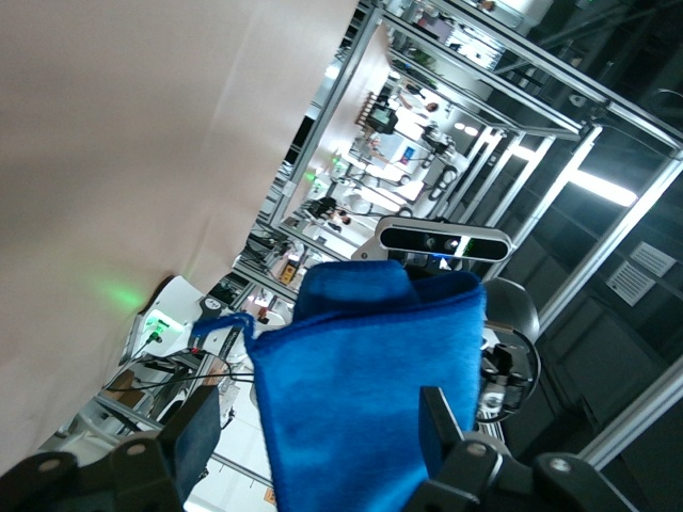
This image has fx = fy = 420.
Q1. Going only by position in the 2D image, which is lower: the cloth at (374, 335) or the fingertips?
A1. the fingertips

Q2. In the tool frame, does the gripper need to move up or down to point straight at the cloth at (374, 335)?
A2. up

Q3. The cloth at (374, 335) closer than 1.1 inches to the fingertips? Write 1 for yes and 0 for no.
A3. 0

